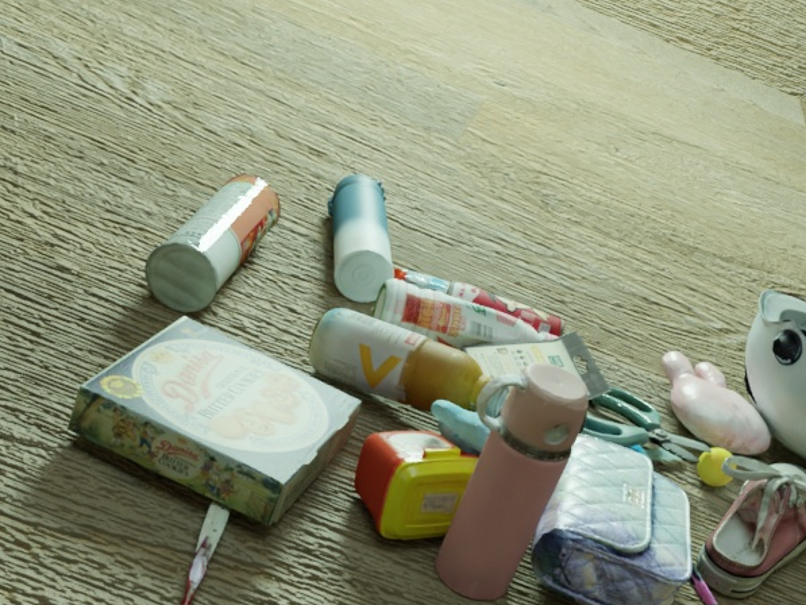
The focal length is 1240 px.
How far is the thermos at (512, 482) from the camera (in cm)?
97.0
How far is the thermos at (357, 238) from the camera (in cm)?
140.8
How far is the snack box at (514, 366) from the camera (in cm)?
124.1
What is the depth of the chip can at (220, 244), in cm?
126.3
